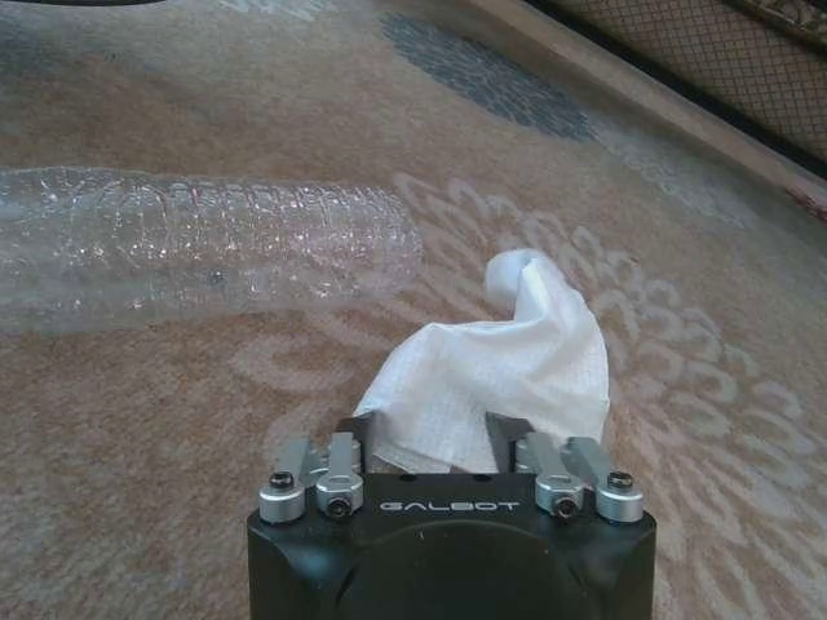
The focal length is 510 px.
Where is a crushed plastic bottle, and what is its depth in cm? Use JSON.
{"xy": [107, 248], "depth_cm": 18.7}
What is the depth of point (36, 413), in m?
0.179
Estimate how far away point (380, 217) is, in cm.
25.1
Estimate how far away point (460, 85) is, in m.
0.687
